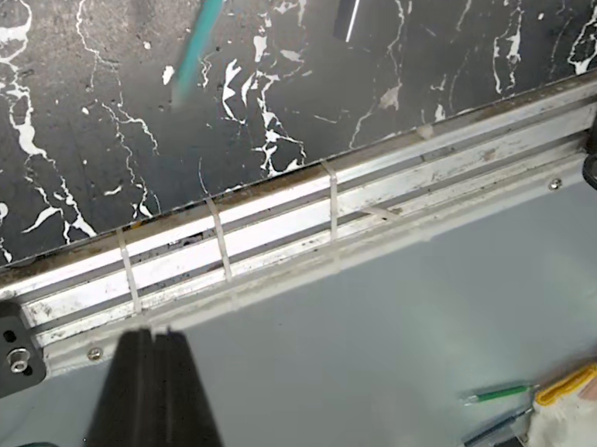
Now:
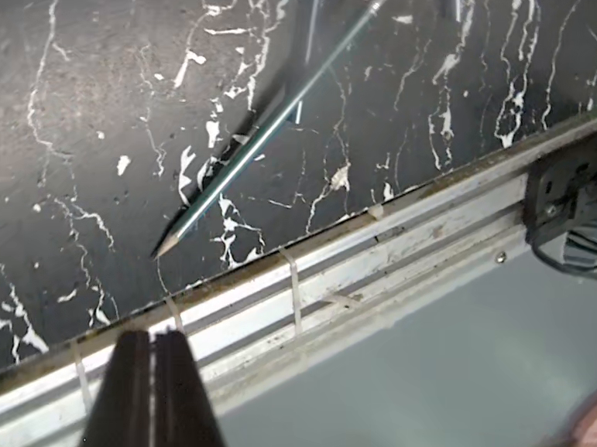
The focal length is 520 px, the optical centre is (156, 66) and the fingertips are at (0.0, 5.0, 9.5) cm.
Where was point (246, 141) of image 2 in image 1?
[294, 57]
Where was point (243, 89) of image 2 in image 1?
[294, 4]
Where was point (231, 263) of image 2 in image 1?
[271, 171]
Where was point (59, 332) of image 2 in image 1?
[105, 221]
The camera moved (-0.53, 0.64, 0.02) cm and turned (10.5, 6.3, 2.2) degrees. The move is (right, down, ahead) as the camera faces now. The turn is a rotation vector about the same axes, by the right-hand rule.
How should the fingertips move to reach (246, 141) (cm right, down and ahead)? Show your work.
Same point in image 1: (294, 57)
Lens distortion: small
Corrected for the turn = (294, 57) rotated by (-10.5, -6.3, -2.2) degrees = (237, 148)
Parallax in x = 237 - 246 = -9 px, too small to triangulate
Depth by eye: about 27.7 cm
Right of the camera: about 4.8 cm
Down from the camera: about 3.8 cm
Offset = (right, down, depth) - fingertips = (4.8, 3.8, 27.7) - (0.0, 5.0, 9.5) = (4.8, -1.2, 18.2) cm
Between the fingers? no
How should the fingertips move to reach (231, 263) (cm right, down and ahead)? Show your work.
Same point in image 1: (271, 171)
Lens distortion: small
Corrected for the turn = (271, 171) rotated by (-10.5, -6.3, -2.2) degrees = (223, 268)
Parallax in x = 223 - 231 = -8 px, too small to triangulate
Depth by eye: about 30.1 cm
Right of the camera: about 4.3 cm
Down from the camera: about 10.7 cm
Offset = (right, down, depth) - fingertips = (4.3, 10.7, 30.1) - (0.0, 5.0, 9.5) = (4.3, 5.7, 20.6) cm
Between the fingers? no
